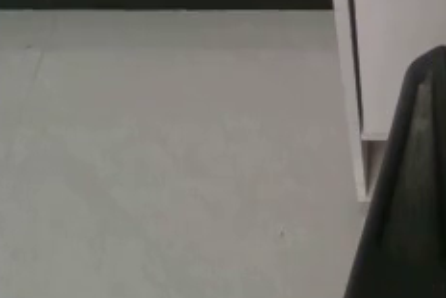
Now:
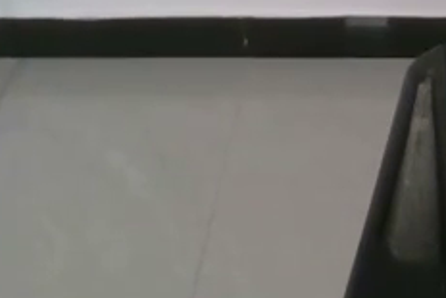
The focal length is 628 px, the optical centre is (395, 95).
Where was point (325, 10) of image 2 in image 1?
out of view
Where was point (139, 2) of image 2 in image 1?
out of view
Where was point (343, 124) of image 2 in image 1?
[148, 96]
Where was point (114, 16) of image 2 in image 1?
out of view
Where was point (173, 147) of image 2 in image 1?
out of view
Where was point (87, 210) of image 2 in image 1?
out of view
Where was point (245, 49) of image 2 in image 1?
[42, 0]
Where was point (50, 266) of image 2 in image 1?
out of view
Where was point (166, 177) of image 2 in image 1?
out of view
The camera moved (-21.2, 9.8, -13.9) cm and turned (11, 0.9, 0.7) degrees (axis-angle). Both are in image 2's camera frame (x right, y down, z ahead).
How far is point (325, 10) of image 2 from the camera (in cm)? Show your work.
In image 1: out of view, so can't triangulate
Depth by eye: about 82.7 cm
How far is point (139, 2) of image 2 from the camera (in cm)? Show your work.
In image 1: out of view, so can't triangulate
Depth by eye: about 81.2 cm
